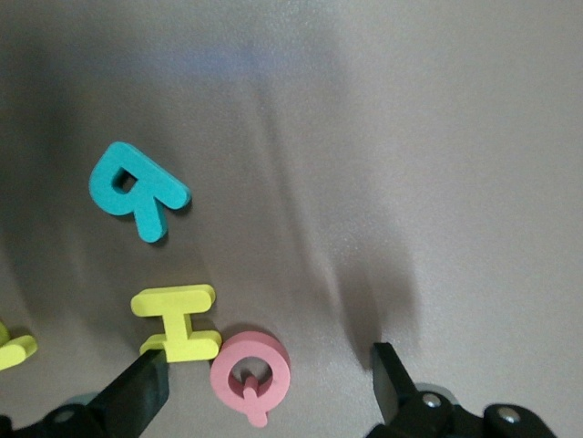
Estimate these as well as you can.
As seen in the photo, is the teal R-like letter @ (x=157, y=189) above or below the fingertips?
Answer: above
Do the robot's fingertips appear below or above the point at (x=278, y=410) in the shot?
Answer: above
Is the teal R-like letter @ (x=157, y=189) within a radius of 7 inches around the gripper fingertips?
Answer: yep
